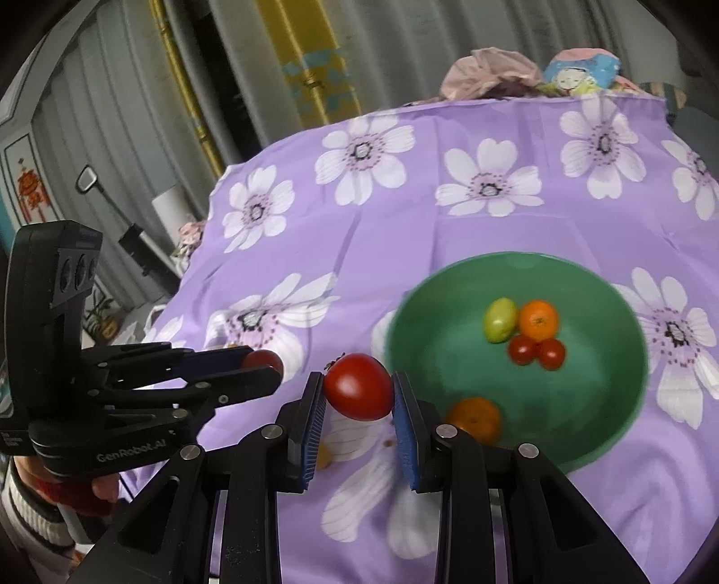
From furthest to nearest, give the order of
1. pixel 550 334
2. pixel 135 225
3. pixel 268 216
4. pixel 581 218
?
pixel 135 225, pixel 268 216, pixel 581 218, pixel 550 334

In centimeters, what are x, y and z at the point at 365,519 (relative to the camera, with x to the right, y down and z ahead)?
(0.4, 13.3, 13.8)

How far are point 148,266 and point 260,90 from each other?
3.482 feet

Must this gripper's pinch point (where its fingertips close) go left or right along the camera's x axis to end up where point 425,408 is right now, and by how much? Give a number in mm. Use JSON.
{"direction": "right", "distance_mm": 23}

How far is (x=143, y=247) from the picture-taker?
112.5cm

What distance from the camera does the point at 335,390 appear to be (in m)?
0.107

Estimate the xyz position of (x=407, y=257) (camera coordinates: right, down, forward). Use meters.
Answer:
(0.073, -0.075, 0.401)

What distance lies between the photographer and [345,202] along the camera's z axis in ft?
2.002

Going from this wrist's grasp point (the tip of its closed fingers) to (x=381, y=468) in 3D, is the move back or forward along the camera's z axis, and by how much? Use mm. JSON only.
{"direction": "forward", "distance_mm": 37}

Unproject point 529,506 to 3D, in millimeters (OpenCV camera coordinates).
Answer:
(41, 47, 44)

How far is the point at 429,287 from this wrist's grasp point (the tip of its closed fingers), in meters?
0.139

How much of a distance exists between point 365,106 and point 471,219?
0.791m

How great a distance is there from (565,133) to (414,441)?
667 mm

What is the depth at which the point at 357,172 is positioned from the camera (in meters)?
0.584

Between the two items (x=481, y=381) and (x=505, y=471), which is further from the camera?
(x=481, y=381)

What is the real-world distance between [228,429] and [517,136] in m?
0.722

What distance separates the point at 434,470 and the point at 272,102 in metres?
1.220

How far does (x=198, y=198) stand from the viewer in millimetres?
1144

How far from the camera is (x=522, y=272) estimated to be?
234mm

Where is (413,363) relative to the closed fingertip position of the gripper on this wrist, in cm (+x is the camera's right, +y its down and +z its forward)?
(4.6, 1.0, 10.0)

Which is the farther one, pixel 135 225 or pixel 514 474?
pixel 135 225

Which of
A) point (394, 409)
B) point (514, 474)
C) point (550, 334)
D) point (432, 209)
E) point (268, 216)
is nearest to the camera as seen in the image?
point (514, 474)

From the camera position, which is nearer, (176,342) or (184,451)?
(184,451)

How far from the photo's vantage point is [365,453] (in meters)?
0.202

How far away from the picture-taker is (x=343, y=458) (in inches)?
8.27

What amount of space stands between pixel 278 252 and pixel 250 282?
0.328 ft

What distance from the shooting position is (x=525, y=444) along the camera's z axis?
0.213 feet
